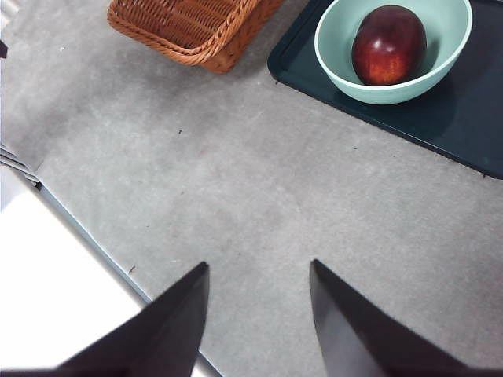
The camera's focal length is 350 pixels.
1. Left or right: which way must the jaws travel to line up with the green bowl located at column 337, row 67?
right
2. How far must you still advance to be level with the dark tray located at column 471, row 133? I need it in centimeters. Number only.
18.2
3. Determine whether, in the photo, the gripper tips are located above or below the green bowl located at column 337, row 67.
below
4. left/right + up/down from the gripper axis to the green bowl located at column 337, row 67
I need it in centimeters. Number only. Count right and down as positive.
[+7.1, -5.7]
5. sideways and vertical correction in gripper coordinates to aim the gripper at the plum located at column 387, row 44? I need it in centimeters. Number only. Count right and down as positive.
[+10.3, -7.6]
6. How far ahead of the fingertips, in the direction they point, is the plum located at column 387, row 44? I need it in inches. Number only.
7.9
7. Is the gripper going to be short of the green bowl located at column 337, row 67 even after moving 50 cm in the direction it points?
no
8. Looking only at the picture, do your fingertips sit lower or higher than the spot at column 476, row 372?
higher
